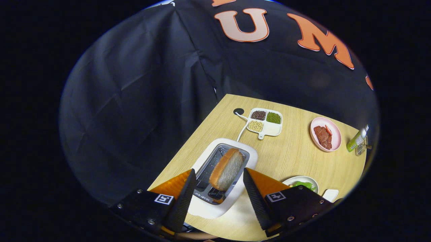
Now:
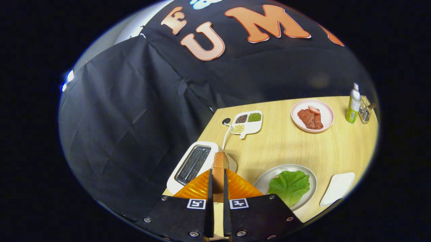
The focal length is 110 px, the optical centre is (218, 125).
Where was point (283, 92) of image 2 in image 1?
[301, 99]
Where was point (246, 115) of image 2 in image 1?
[264, 113]
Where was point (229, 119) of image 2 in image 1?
[241, 110]
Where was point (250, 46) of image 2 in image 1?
[295, 48]
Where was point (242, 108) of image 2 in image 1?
[258, 102]
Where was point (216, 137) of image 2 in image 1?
[225, 128]
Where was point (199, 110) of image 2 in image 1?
[201, 87]
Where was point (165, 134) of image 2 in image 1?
[156, 110]
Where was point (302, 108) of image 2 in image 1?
[320, 124]
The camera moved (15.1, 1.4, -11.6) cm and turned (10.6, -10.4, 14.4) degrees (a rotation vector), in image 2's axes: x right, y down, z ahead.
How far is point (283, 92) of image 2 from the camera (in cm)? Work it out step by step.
Match in image 1: (301, 99)
Lens distortion: too large to triangulate
Estimated depth ≈ 59.2 cm
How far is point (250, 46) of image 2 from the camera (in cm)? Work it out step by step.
Match in image 1: (295, 48)
Lens distortion: too large to triangulate
Estimated depth ≈ 44.4 cm
